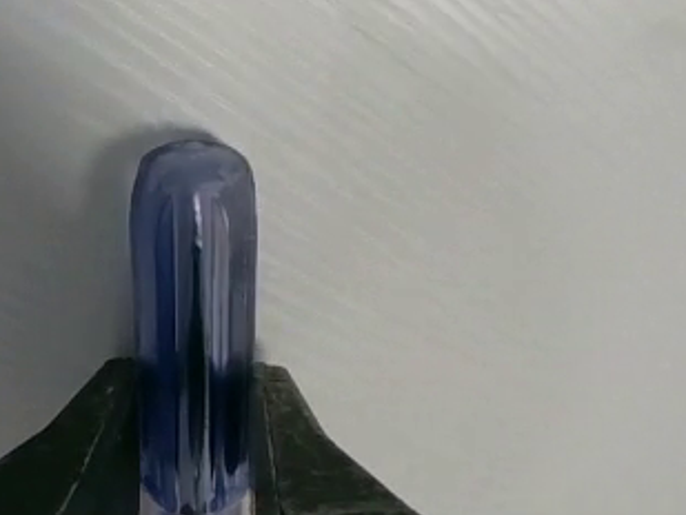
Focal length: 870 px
Prompt: Depth to the point at (109, 227), please.
Response: 13.3 cm

Prompt: What is the depth value of the point at (209, 349)?
Response: 13.5 cm

Prompt: Is it the point at (18, 425) or the point at (300, 442) that's farther from the camera?
Response: The point at (18, 425)

